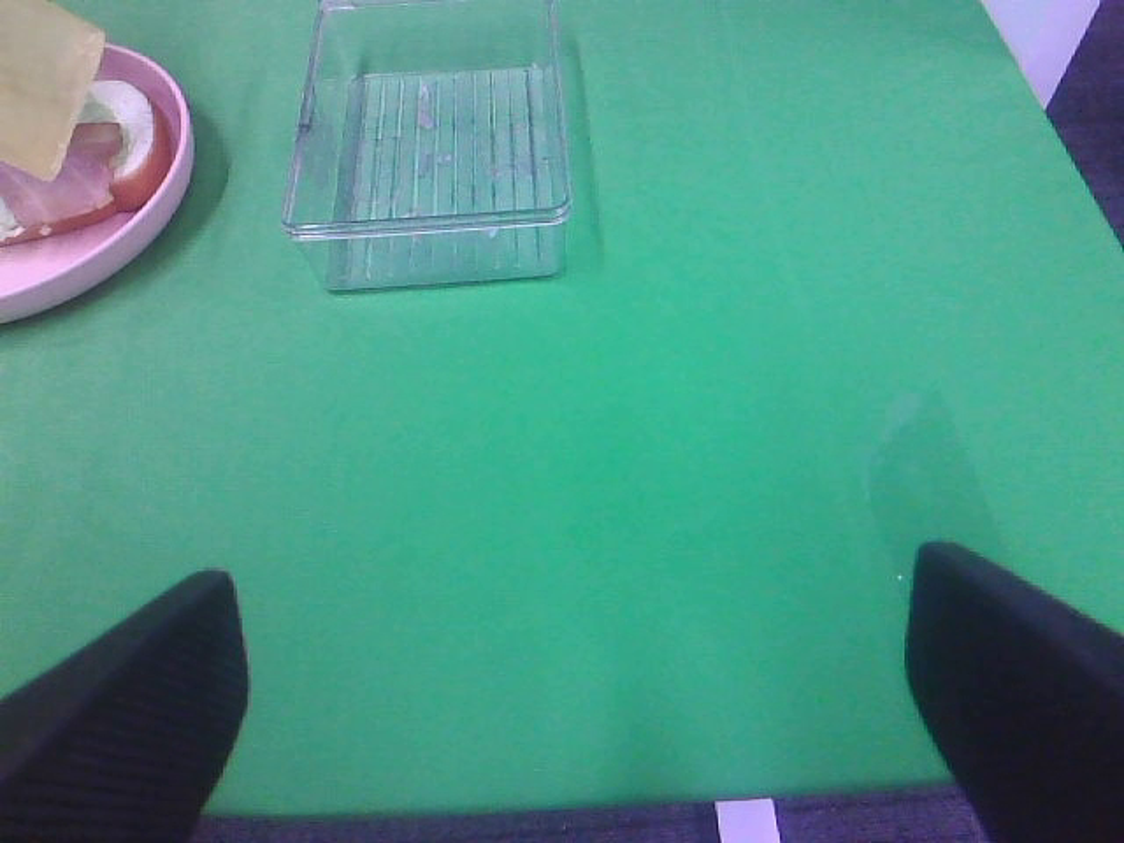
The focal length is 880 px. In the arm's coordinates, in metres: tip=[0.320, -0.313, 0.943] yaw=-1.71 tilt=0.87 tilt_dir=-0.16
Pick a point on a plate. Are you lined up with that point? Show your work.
Plate: pixel (48, 271)
Where the gripper would land if lowered straight down: (536, 780)
Offset right in the picture: about -0.242 m
Offset up in the picture: about 0.235 m
Picture right, in the arm's axes = (cos(yaw), sin(yaw)) = (cos(-1.71), sin(-1.71)) = (-0.139, -0.990)
Picture up, in the arm's axes = (-sin(yaw), cos(yaw)) = (0.990, -0.139)
Move = offset right * picture right + offset up * picture up = -0.242 * (-0.139, -0.990) + 0.235 * (0.990, -0.139) = (0.266, 0.207) m
Target = tip + move = (0.320, -0.313) + (0.266, 0.207) = (0.586, -0.106) m
Length of the move = sqrt(0.266^2 + 0.207^2) = 0.337 m
Lined up (within 0.02 m)? 0.337 >= 0.02, so no
